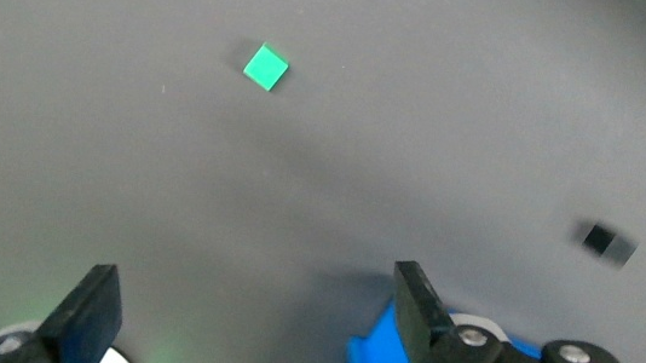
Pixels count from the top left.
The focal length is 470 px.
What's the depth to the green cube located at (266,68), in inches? 21.2 in
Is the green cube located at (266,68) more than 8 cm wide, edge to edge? Nope
